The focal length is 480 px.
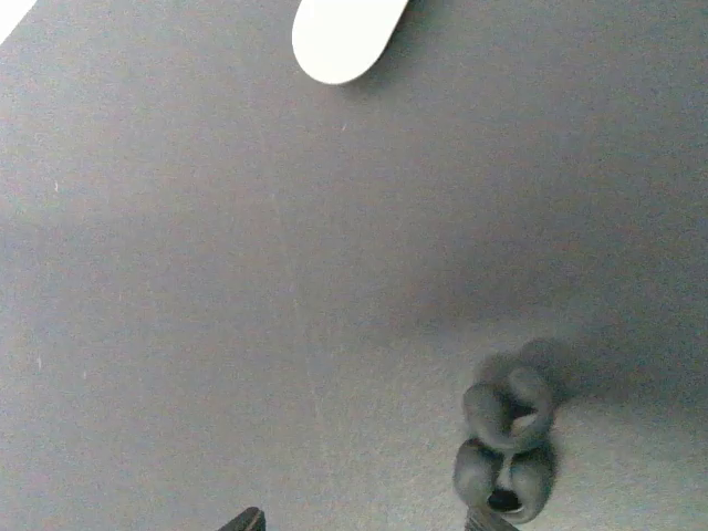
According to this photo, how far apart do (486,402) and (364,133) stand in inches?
4.24

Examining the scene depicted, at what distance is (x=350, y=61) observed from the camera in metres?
0.18

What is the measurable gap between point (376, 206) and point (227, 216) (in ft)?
0.26

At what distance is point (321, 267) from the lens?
7.39 inches

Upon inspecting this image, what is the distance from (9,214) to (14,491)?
19.4cm

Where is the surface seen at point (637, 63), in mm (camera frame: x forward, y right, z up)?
(136, 81, 58)

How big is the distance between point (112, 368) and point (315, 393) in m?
0.14

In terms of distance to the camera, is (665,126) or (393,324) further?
(393,324)

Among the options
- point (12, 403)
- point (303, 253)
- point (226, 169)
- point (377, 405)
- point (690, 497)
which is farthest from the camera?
point (12, 403)

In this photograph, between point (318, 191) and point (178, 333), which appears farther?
point (178, 333)

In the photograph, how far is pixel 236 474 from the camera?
0.20 m

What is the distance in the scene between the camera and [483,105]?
16.0 centimetres

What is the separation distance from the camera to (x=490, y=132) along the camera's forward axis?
0.16 m

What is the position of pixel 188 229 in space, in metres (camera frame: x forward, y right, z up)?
(0.235, -0.081, 0.018)

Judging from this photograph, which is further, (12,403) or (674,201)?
(12,403)

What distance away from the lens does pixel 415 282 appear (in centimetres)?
16.5

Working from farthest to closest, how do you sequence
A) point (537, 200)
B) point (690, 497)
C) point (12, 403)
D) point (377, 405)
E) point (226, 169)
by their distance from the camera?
1. point (12, 403)
2. point (226, 169)
3. point (377, 405)
4. point (537, 200)
5. point (690, 497)

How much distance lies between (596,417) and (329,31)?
15.6cm

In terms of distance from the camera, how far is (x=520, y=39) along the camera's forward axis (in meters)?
0.16

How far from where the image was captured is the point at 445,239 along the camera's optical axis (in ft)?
0.53

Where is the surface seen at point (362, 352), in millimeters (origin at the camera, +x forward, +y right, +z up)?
(173, 3, -31)

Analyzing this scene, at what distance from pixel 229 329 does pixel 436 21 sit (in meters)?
0.15

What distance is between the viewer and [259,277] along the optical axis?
20.5cm
